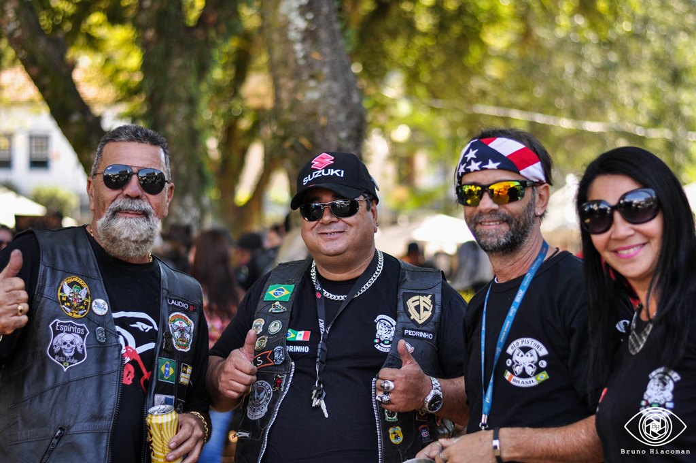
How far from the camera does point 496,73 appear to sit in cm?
2056

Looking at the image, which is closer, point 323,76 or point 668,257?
point 668,257

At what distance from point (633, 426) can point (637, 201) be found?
28.5 inches

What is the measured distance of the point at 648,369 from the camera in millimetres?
2385

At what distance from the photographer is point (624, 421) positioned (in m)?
2.41

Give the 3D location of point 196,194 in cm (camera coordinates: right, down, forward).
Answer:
(-189, -46, 949)

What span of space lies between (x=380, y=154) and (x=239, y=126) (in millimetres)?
15678

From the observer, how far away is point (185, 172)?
30.3 feet

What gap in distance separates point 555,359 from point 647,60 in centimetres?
1819

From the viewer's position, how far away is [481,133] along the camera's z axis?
330cm

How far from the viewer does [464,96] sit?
706 inches

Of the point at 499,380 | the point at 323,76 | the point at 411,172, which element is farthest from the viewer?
the point at 411,172

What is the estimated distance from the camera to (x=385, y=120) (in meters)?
18.8

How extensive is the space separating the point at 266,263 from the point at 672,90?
1535 centimetres

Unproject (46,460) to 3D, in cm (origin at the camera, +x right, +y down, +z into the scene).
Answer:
(-122, 92, 306)

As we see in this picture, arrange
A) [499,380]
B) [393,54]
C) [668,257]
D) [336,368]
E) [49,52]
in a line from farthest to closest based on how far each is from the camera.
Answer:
1. [393,54]
2. [49,52]
3. [336,368]
4. [499,380]
5. [668,257]

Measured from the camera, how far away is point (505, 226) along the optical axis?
10.1ft

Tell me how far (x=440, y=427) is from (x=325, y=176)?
4.40 ft

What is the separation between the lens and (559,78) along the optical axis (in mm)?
19469

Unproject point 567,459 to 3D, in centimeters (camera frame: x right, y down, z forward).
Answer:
(78, 81, 268)

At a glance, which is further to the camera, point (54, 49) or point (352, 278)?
point (54, 49)

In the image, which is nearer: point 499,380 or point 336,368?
point 499,380

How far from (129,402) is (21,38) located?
6.45 meters
